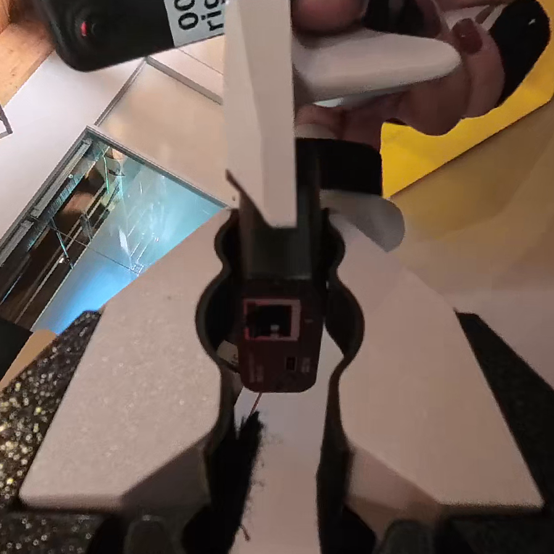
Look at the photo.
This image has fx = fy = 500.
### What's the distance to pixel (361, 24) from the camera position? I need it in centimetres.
14.2

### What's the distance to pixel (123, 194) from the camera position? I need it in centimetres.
439.8

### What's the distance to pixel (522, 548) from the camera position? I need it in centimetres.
6.0

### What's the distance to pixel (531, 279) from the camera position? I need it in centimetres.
21.8

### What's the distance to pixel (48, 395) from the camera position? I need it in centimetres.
7.8

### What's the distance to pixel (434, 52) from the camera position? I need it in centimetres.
12.6

